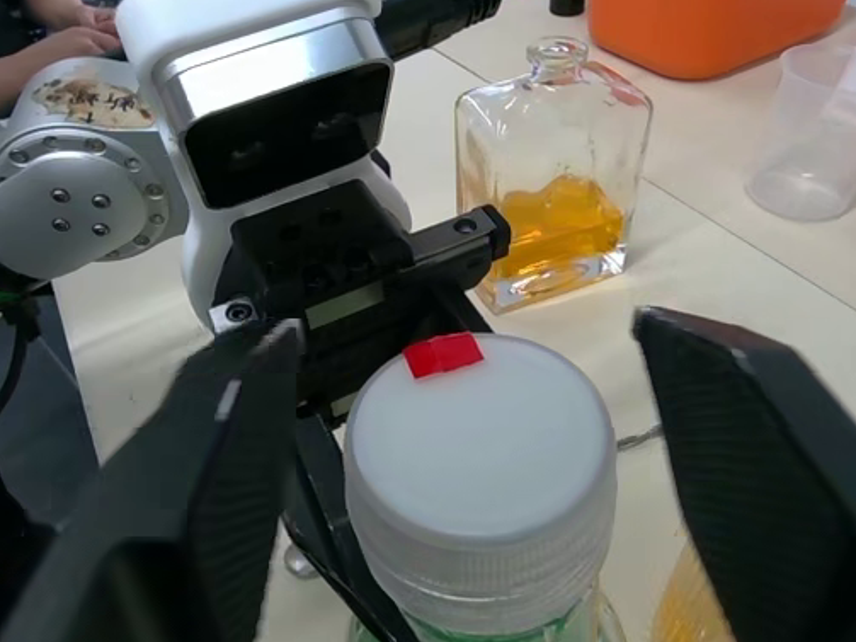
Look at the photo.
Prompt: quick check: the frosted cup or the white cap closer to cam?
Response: white cap

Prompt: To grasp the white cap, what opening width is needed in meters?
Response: 0.036

